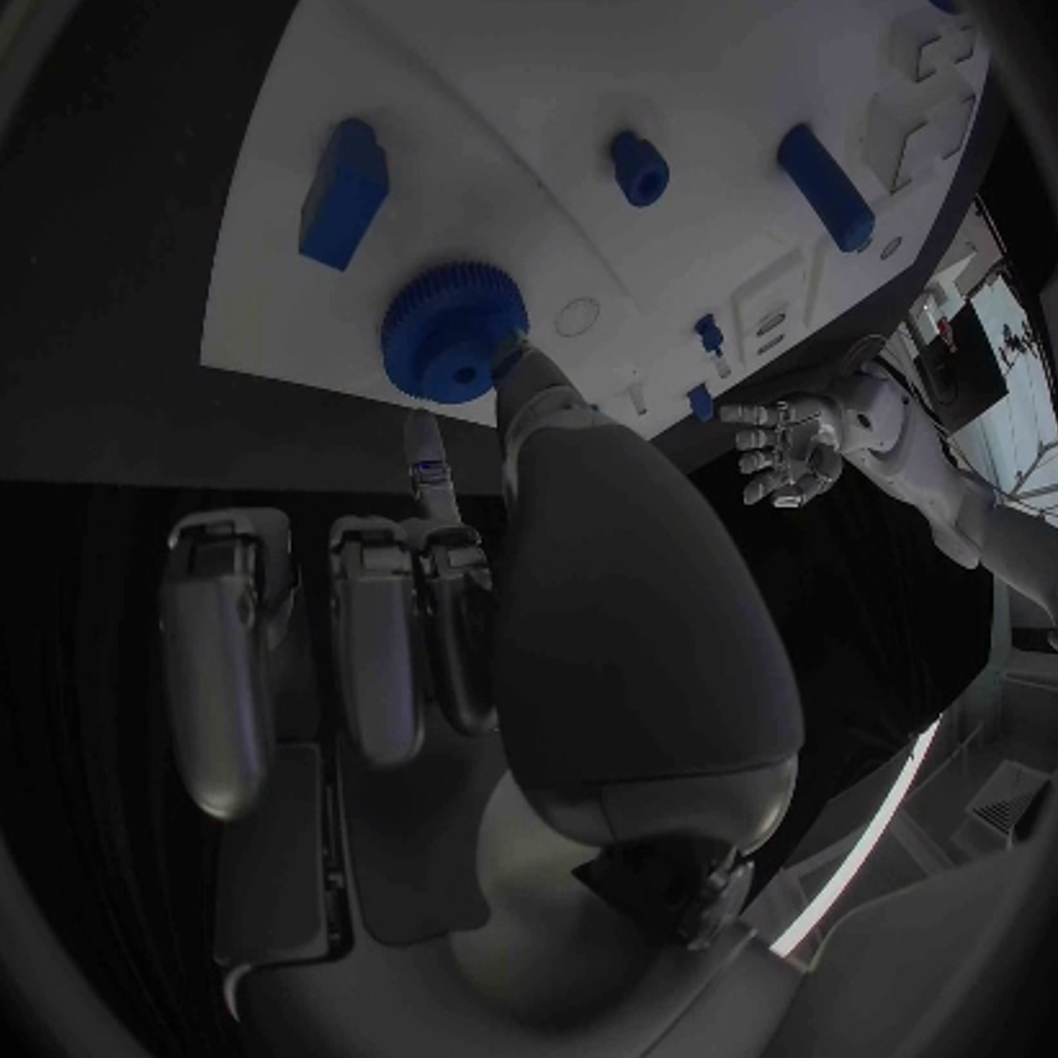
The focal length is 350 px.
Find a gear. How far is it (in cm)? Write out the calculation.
Position in the image: (451, 330)
Endpoints: (408, 395), (491, 265)
Apparent size = sqrt((491 - 408)^2 + (395 - 265)^2) = 154 px
Actual size: about 5.4 cm
Distance from the camera = focal length * actual size / apparent size = 350 * 5.4 / 154 = 12.3 cm
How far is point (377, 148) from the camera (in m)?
0.064
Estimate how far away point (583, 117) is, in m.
0.068
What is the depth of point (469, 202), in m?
0.096
